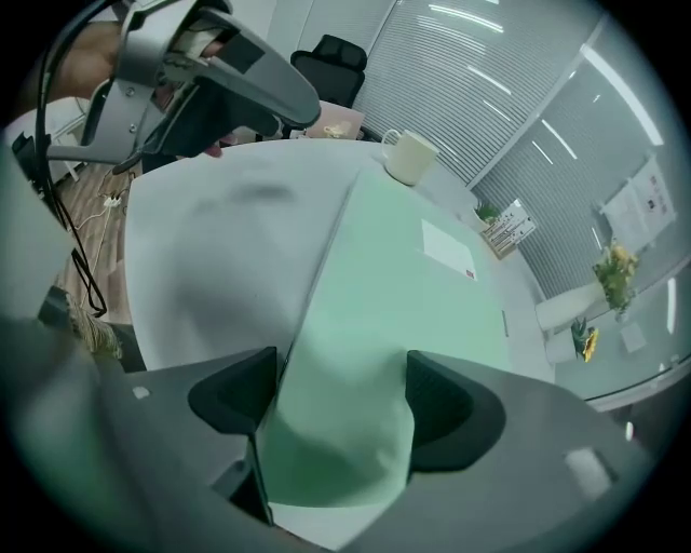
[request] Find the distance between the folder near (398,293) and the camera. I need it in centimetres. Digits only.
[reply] 11.8
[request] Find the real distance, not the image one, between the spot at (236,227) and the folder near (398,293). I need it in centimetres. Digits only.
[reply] 16.0
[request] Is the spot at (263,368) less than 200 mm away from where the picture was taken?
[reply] Yes
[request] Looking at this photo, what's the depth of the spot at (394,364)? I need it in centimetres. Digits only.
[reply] 9.3
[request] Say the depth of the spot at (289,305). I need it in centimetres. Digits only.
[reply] 12.7
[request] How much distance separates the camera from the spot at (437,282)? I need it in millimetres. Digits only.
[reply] 139
